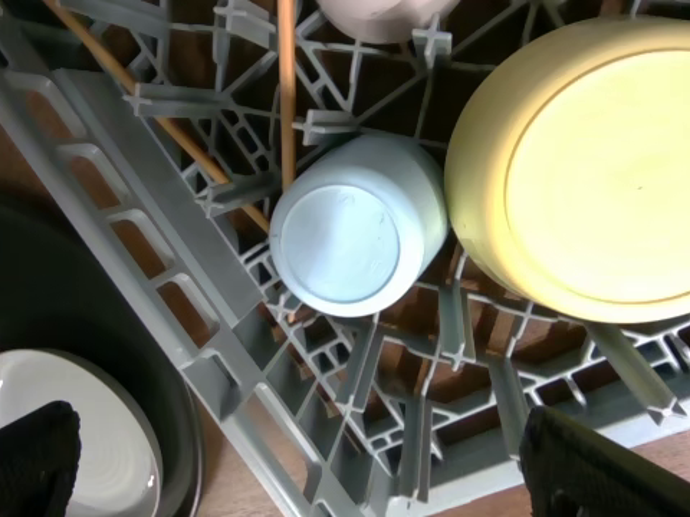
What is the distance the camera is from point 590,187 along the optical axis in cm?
16.4

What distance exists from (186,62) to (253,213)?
0.319 feet

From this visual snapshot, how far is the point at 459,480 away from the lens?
0.282m

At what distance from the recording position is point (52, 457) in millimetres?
80

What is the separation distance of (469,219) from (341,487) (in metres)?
0.164

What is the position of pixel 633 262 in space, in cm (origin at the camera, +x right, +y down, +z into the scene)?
(9.8, 0.1, 16.9)

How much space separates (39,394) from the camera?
1.199 ft

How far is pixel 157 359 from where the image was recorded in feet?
1.092

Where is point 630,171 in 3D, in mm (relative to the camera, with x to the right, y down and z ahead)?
(92, -28, 161)

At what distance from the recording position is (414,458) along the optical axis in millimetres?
246

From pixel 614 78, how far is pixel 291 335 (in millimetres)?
207

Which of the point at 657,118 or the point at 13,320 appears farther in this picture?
the point at 13,320

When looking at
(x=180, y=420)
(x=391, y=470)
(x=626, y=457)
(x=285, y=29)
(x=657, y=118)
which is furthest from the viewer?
(x=180, y=420)

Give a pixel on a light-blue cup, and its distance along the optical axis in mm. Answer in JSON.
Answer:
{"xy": [352, 237], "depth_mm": 170}

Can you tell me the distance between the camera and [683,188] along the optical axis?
16.0 centimetres

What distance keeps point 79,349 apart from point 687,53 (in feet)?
1.278

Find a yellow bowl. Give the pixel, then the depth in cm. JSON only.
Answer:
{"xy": [620, 160], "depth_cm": 16.1}

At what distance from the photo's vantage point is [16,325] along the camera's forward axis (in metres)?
0.352

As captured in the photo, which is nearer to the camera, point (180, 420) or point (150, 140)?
point (150, 140)
